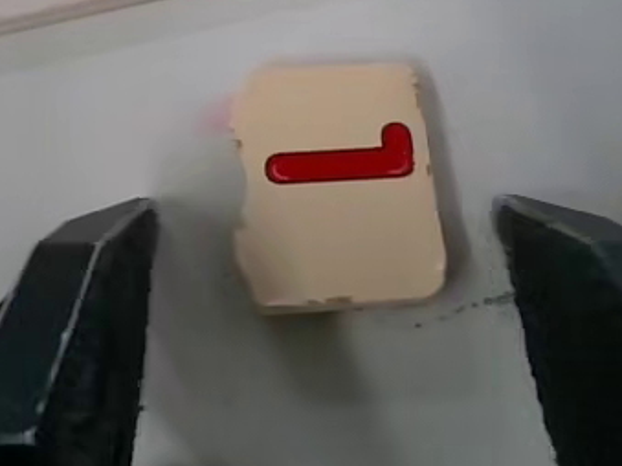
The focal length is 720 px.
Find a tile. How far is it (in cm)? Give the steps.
Position in the image: (340, 222)
Opposite edges: (336, 67), (341, 307)
Span in the image = sqrt((341 - 336)**2 + (307 - 67)**2) = 240 px
Real span ~ 3.5 cm
Depth = focal length * real span / span in the image = 720 * 3.5 / 240 = 10.5 cm
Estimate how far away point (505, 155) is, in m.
0.11
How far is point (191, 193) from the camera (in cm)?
10.6
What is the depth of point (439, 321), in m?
0.10
